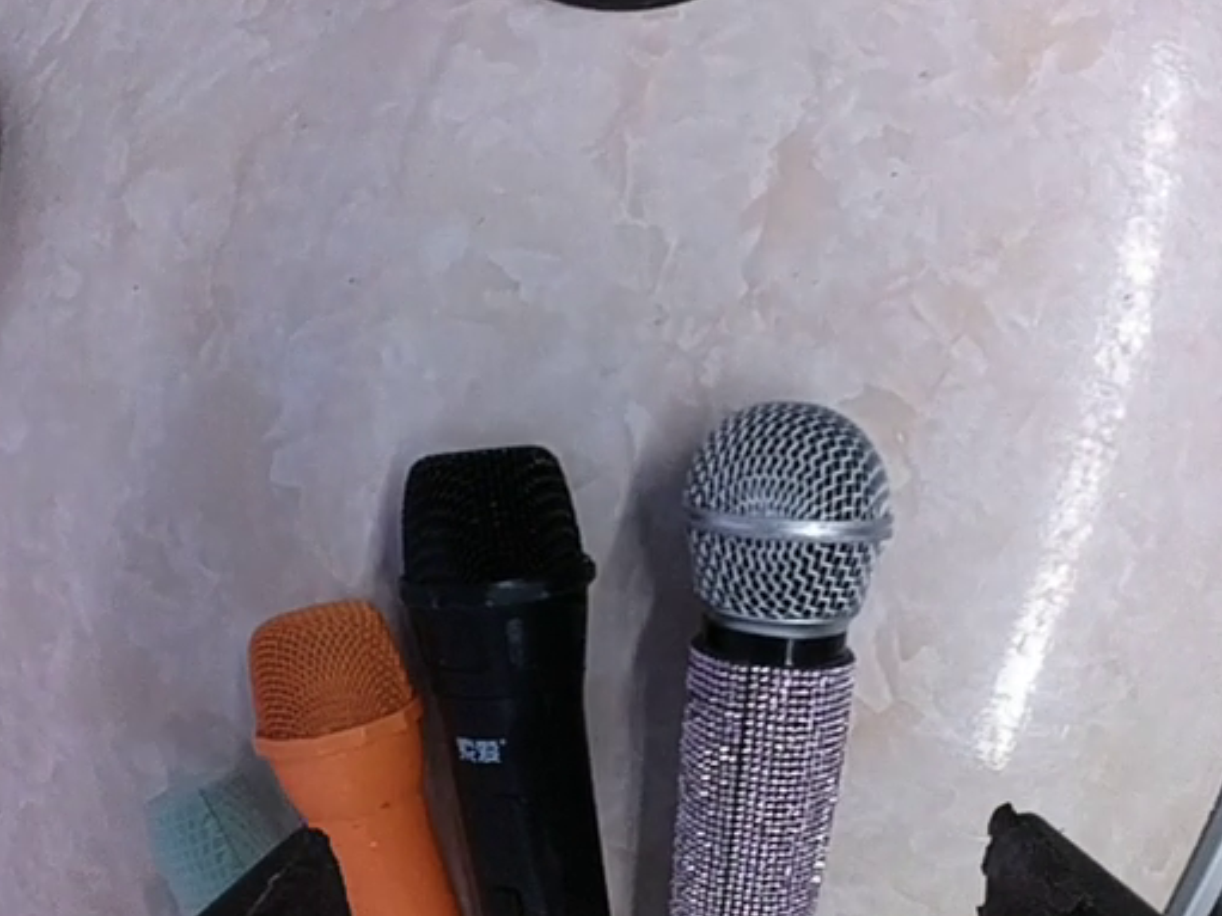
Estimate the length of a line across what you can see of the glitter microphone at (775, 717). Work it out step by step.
True size ≈ 3.8 cm
Endpoints: (685, 713), (847, 721)
Size in pixels = √((847 − 685)² + (721 − 713)²) = 162 px
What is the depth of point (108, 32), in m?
0.263
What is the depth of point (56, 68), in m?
0.267
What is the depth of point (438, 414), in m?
0.239
